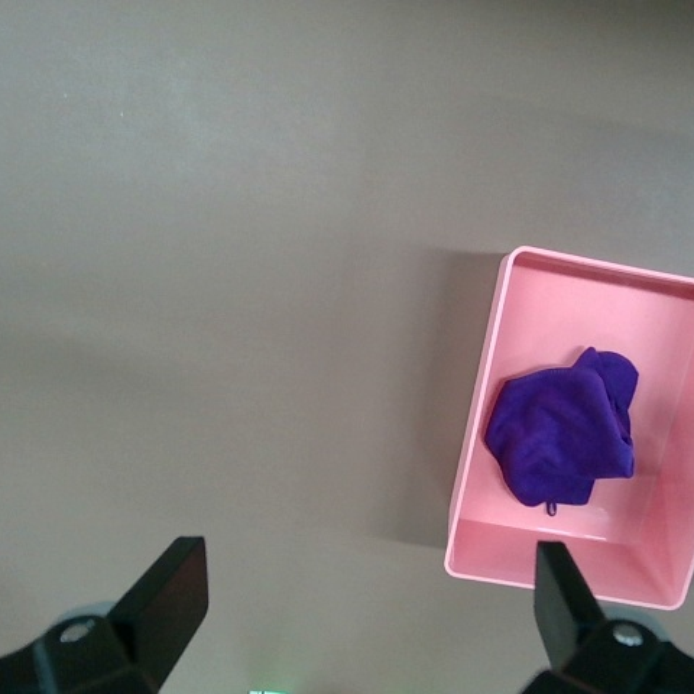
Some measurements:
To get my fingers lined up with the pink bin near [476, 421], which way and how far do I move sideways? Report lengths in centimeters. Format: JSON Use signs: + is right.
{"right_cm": 7.1}
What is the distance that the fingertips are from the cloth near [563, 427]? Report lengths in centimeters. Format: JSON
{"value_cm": 44.2}
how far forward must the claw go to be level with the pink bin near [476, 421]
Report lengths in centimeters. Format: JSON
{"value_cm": 34.7}
